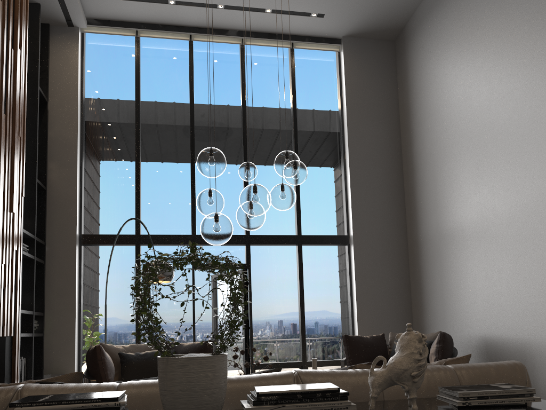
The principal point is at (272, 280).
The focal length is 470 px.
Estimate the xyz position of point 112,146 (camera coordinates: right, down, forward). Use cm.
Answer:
(-254, -213, 740)

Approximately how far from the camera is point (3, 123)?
4845 millimetres

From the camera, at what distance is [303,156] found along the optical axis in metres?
7.95

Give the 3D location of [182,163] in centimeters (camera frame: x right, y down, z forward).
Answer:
(-147, -190, 757)

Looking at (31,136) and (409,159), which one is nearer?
(31,136)

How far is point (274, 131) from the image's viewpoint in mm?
7907

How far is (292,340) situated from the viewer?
24.8 feet

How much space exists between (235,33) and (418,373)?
7.73 metres

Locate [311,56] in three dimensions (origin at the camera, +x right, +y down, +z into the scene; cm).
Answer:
(67, -392, 817)

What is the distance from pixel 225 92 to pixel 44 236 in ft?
12.2

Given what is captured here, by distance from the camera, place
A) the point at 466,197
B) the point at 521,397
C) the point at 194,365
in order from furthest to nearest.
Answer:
the point at 466,197, the point at 521,397, the point at 194,365

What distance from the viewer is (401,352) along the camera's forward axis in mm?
1551

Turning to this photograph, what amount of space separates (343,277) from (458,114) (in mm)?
2976

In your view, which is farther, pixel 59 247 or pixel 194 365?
pixel 59 247

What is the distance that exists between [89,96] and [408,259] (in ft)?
19.0

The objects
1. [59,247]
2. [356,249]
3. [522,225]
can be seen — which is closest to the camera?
[522,225]

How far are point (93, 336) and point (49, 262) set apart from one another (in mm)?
1255

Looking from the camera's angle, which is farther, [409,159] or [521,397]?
[409,159]

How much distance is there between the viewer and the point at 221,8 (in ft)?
23.7

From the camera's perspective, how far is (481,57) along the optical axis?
5.78 meters

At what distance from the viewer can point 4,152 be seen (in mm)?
4941

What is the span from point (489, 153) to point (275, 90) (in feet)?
12.7

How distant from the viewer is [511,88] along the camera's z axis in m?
5.27
